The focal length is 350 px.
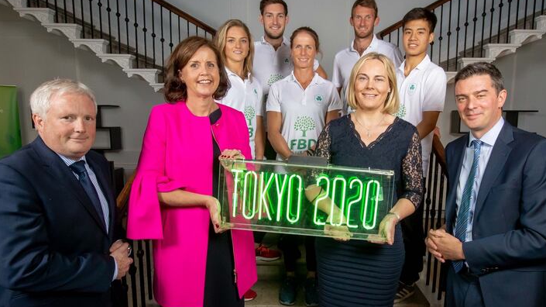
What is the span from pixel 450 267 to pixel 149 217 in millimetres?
1356

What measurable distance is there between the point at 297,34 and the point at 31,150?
171 centimetres

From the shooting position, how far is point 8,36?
6123mm

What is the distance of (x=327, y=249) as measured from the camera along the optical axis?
164cm

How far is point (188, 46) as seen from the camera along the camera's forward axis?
1.51 meters

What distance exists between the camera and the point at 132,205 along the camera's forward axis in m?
1.46

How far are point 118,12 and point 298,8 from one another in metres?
3.04

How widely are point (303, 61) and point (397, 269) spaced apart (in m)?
1.43

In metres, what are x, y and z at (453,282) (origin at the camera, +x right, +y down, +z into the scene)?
(0.81, 0.58, 1.55)

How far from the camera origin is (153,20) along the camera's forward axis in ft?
19.8

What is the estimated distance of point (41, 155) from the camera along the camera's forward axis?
3.95ft

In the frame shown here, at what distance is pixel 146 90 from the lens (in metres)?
6.30

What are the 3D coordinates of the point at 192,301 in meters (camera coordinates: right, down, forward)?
(-0.34, 0.63, 1.50)

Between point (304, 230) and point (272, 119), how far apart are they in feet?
3.89

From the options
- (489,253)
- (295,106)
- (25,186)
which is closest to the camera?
(25,186)

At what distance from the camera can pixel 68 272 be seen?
1.18 metres

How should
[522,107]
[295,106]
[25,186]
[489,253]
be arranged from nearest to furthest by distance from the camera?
1. [25,186]
2. [489,253]
3. [295,106]
4. [522,107]

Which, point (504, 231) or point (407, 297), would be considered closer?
point (504, 231)

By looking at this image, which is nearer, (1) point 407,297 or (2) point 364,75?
(2) point 364,75

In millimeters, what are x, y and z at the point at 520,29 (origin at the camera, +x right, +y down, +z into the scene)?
(3636, -1812, 5008)

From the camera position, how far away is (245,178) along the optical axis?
135cm

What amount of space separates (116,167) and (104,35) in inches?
89.9
